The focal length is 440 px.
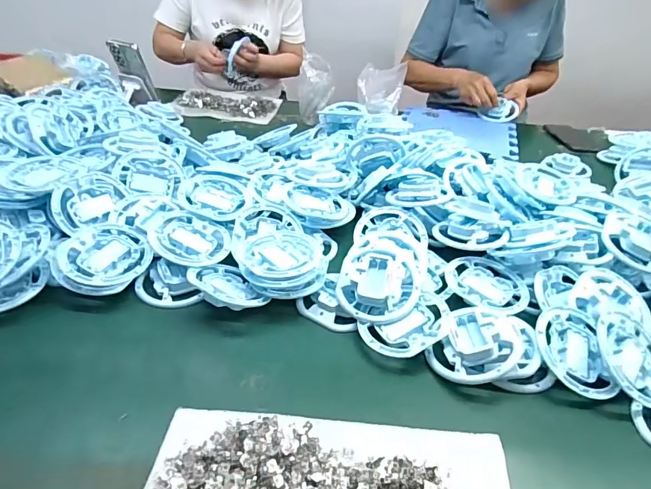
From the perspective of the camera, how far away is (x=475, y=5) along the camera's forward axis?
127.0 cm

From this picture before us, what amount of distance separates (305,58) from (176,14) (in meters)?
0.60

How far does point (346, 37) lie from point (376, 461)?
1.65 m

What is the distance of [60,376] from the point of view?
456mm

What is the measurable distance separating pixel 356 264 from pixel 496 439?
244 mm

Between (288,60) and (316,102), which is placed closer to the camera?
(316,102)

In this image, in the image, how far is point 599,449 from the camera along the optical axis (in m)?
0.43

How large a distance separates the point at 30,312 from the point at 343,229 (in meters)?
0.44

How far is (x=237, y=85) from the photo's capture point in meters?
1.52

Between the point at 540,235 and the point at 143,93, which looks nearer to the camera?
the point at 540,235

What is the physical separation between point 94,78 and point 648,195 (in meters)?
1.20

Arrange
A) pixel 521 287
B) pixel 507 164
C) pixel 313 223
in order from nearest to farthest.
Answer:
pixel 521 287, pixel 313 223, pixel 507 164

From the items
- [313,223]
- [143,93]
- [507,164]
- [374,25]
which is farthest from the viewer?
[374,25]

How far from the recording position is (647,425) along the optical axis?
45.3 centimetres

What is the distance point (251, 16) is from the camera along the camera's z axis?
4.602 ft

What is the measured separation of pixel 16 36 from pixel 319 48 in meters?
1.02

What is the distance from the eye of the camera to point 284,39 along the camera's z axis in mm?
1473

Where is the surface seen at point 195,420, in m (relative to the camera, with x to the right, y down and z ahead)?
(-0.119, 0.162, 0.404)

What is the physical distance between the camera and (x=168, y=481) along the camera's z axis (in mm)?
354

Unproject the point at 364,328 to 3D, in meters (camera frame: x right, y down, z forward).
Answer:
(0.046, 0.099, 0.518)

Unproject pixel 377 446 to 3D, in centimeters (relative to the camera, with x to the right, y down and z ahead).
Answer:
(4.8, 18.5, 40.1)

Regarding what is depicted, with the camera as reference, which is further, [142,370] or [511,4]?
[511,4]

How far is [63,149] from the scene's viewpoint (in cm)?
75.2
